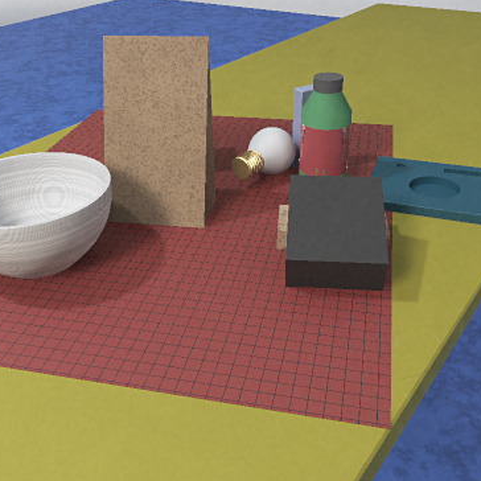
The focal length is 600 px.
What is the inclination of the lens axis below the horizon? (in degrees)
32 deg.
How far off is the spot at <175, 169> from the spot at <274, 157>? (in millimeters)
125 mm.
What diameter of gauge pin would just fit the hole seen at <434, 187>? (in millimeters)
51 mm.
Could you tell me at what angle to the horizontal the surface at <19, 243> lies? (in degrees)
82 deg.
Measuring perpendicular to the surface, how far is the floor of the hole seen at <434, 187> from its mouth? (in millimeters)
9 mm.
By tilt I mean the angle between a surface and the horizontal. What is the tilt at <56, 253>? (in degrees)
67 deg.
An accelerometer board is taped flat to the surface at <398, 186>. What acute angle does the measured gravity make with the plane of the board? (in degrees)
90 deg.
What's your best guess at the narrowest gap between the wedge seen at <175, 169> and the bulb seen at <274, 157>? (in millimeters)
34 mm.
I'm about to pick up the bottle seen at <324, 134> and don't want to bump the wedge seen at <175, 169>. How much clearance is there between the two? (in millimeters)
100 mm.
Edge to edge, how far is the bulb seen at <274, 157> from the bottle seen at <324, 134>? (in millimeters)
7 mm.
